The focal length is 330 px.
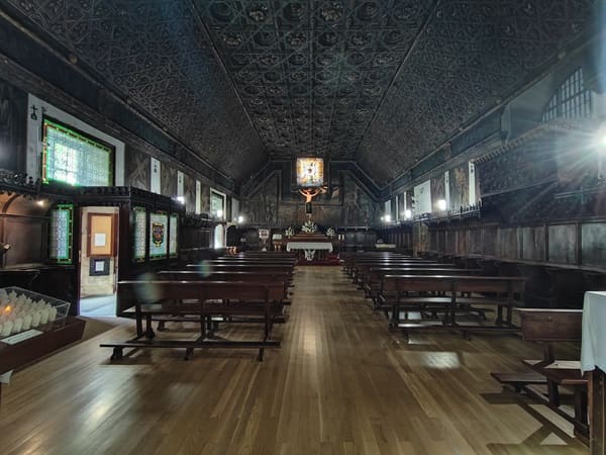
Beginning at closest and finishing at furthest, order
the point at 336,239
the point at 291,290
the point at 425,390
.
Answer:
the point at 425,390, the point at 291,290, the point at 336,239

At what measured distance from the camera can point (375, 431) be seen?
250 centimetres

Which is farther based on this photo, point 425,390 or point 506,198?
point 506,198

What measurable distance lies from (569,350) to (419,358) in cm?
220

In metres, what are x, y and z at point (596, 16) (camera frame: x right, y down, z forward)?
(4.80, -3.44, 5.38)

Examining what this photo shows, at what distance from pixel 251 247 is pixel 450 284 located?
1890cm

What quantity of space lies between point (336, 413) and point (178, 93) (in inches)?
388

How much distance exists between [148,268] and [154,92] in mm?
4892

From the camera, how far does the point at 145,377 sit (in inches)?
138

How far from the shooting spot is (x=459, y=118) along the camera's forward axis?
34.2 ft

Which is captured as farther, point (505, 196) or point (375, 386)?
point (505, 196)

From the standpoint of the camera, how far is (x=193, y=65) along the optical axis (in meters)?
9.43

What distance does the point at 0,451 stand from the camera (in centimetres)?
228

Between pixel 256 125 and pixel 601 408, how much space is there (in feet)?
54.7

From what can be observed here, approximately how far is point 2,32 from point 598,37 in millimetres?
9649

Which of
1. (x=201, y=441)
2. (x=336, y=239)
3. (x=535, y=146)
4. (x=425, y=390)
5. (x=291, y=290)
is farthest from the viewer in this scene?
(x=336, y=239)

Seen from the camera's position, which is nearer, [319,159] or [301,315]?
[301,315]

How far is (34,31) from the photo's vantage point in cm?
567

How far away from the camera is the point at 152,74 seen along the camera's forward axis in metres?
8.42

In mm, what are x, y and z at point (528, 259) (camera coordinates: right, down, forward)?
(4920, 693, 7168)

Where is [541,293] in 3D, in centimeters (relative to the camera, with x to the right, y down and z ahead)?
(475, 132, 654)

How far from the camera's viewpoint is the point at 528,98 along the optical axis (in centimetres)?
772

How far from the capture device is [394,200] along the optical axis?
20.4 m
